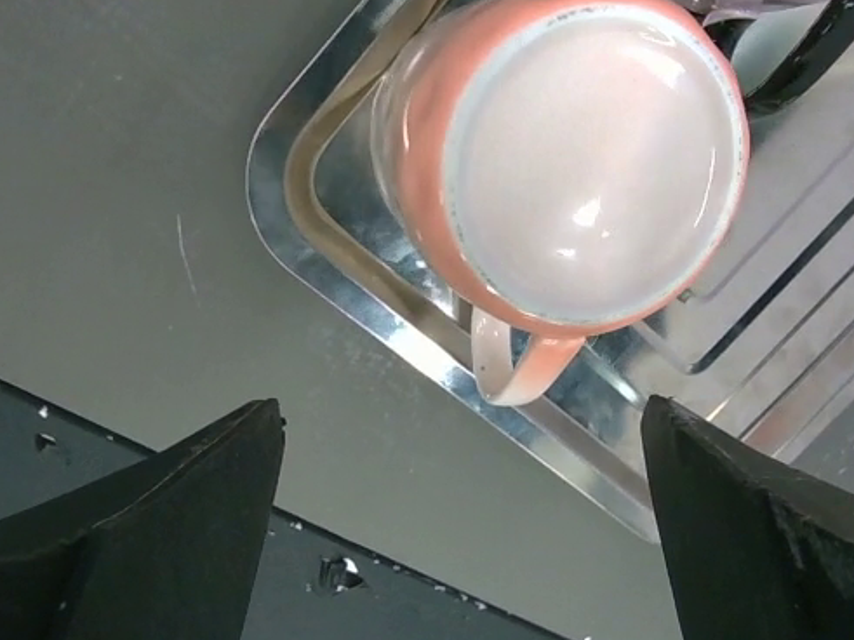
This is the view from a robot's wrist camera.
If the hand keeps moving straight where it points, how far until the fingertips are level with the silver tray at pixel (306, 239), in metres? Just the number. 0.08
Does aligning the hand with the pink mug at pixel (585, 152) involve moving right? Yep
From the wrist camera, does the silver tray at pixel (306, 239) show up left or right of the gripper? left
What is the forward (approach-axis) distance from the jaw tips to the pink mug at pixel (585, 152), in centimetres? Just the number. 4
